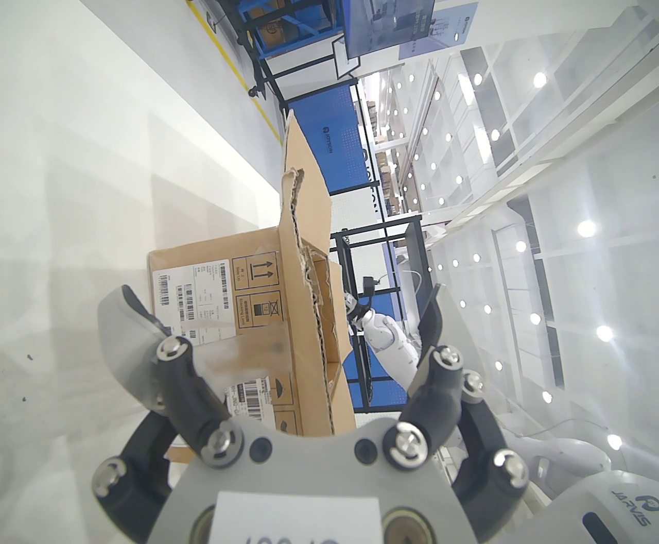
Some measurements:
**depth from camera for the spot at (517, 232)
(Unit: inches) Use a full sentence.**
In camera coordinates, the spot at (517, 232) has a depth of 168.8 inches.

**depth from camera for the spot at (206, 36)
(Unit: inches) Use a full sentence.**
In camera coordinates, the spot at (206, 36) has a depth of 67.8 inches.

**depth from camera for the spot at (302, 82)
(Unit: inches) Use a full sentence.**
In camera coordinates, the spot at (302, 82) has a depth of 126.2 inches.

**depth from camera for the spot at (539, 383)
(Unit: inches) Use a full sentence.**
In camera coordinates, the spot at (539, 383) has a depth of 164.1 inches.

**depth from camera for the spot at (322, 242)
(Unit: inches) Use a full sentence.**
In camera coordinates, the spot at (322, 242) has a depth of 17.1 inches.

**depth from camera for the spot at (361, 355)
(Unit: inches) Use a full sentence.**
In camera coordinates, the spot at (361, 355) has a depth of 44.0 inches.

